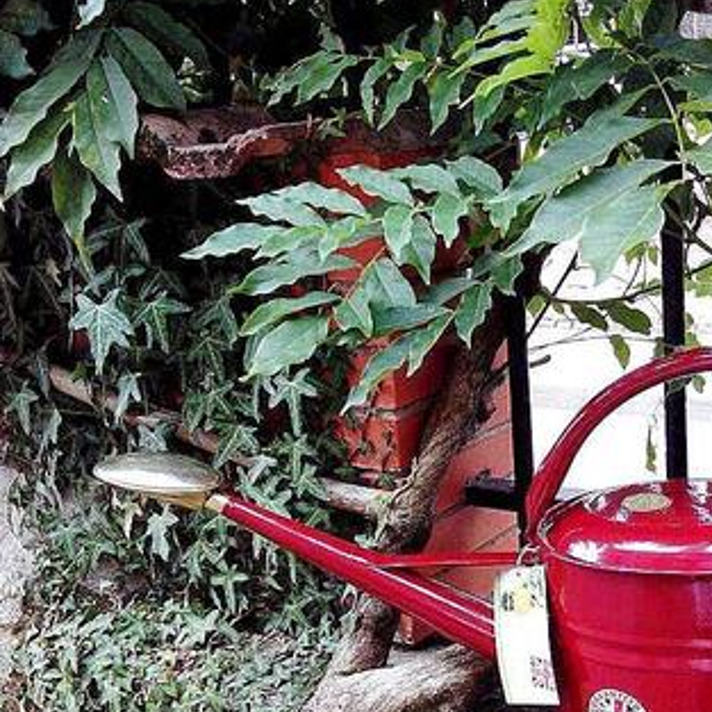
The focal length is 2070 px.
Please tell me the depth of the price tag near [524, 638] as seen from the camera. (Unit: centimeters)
around 146.3 centimeters
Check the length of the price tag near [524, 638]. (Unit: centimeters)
around 9.7 centimeters
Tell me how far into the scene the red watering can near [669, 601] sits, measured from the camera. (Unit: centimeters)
around 138.7 centimeters
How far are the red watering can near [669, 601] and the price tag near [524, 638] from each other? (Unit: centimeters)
around 12.8 centimeters
